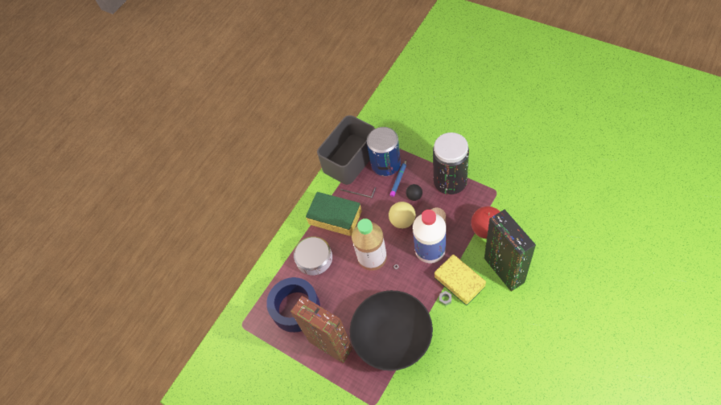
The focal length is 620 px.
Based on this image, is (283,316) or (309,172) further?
(309,172)

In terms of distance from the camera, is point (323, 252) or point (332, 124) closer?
point (323, 252)

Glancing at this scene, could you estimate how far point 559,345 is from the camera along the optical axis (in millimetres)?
1279

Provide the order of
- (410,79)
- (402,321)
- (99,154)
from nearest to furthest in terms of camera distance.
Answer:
(402,321), (410,79), (99,154)

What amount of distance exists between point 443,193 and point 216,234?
1.255 meters

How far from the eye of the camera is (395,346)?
1.312m

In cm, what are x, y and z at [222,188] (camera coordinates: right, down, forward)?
(-56.8, -5.8, 256.8)

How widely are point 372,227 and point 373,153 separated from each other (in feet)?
0.718

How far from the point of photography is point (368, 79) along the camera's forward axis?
2.770 meters

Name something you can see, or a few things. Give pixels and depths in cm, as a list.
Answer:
- box (322, 329): 115.3 cm
- jar (451, 163): 136.9 cm
- sponge (459, 280): 134.2 cm
- can (384, 151): 143.8 cm

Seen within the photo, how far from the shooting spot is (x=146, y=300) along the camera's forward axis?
2352mm

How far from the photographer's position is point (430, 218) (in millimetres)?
1279

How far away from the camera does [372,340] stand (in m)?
1.324

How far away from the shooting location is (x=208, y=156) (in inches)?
104.70

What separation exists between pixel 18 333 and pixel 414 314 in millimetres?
1747

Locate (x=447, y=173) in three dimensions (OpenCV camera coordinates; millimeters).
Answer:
(194, -66, 1399)

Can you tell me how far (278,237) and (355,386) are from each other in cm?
40.0

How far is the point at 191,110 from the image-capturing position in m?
2.798
